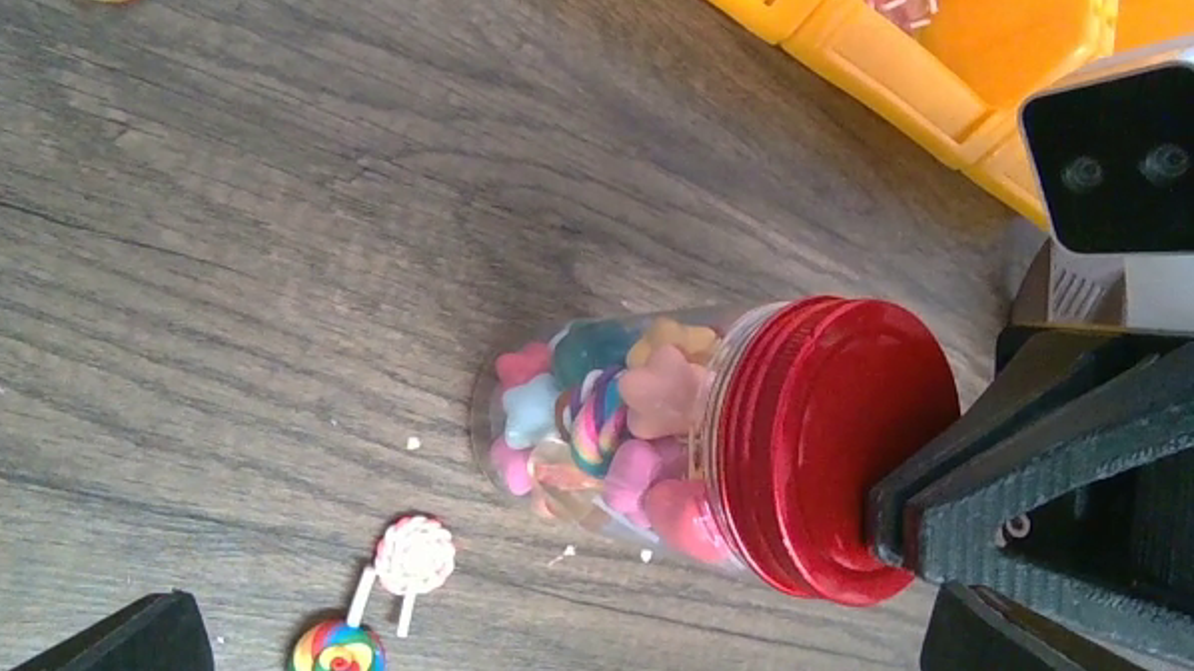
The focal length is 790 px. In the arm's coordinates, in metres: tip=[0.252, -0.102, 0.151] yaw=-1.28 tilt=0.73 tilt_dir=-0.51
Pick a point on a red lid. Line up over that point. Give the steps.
Red lid: pixel (841, 388)
Going straight down, the gripper lands at: (289, 499)
Error right in the picture ≈ 0.076 m
Error up in the picture ≈ 0.030 m
Picture right, in the arm's axes = (cos(yaw), sin(yaw)) = (cos(-1.28), sin(-1.28)) = (0.287, -0.958)
Picture up, in the arm's axes = (-sin(yaw), cos(yaw)) = (0.958, 0.287)
Move = error right × picture right + error up × picture up = 0.076 × (0.287, -0.958) + 0.030 × (0.958, 0.287) = (0.051, -0.064) m
Goal = tip + move = (0.252, -0.102) + (0.051, -0.064) = (0.303, -0.166) m
Distance to move = √(0.051² + (-0.064)²) = 0.082 m
Lined up before moving (within 0.02 m)? 0.082 ≥ 0.02, so no
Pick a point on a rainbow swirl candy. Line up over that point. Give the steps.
Rainbow swirl candy: pixel (340, 662)
Going straight down, the gripper lands at: (289, 499)
Error right in the picture ≈ 0.012 m
Error up in the picture ≈ -0.045 m
Picture right, in the arm's axes = (cos(yaw), sin(yaw)) = (cos(-1.28), sin(-1.28)) = (0.287, -0.958)
Picture up, in the arm's axes = (-sin(yaw), cos(yaw)) = (0.958, 0.287)
Move = error right × picture right + error up × picture up = 0.012 × (0.287, -0.958) + (-0.045) × (0.958, 0.287) = (-0.040, -0.024) m
Goal = tip + move = (0.252, -0.102) + (-0.040, -0.024) = (0.212, -0.126) m
Distance to move = √((-0.040)² + (-0.024)²) = 0.047 m
Lined up before moving (within 0.02 m)? 0.047 ≥ 0.02, so no
